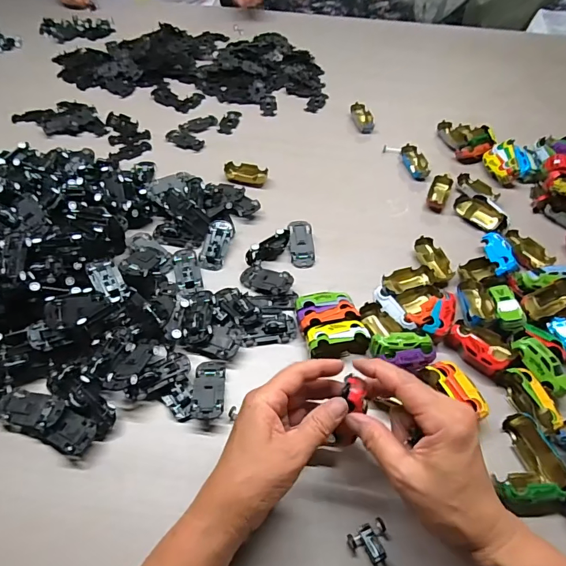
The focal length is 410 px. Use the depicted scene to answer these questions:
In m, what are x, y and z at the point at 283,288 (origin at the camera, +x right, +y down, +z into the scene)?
(0.001, 0.007, 0.472)

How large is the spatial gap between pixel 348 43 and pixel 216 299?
2.562ft

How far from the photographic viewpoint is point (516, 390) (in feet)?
1.39

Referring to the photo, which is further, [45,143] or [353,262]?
[45,143]

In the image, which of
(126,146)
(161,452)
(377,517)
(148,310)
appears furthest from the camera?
(126,146)

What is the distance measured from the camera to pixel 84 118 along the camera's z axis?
2.212ft

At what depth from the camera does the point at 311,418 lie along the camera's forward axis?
0.31 meters

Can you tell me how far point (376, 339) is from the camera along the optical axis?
0.42 metres

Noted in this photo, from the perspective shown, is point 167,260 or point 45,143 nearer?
point 167,260

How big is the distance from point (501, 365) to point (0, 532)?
479 mm

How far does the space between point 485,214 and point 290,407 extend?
404 millimetres

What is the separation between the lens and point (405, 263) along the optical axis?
20.57 inches

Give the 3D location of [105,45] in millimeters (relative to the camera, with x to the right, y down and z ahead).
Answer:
(-370, -494, 859)

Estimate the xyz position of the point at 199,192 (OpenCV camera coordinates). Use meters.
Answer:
(-0.111, -0.120, 0.550)

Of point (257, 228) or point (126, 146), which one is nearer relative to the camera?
point (257, 228)

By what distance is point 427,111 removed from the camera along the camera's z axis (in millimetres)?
814

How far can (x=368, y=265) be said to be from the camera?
52.1cm

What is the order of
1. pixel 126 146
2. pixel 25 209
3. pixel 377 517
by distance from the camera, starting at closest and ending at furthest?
pixel 377 517 → pixel 25 209 → pixel 126 146

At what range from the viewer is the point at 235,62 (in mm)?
773

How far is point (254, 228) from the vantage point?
1.812 ft

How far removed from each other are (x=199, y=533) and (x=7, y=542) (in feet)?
0.66

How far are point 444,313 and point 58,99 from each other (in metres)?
0.73

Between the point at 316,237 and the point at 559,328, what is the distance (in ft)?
0.96
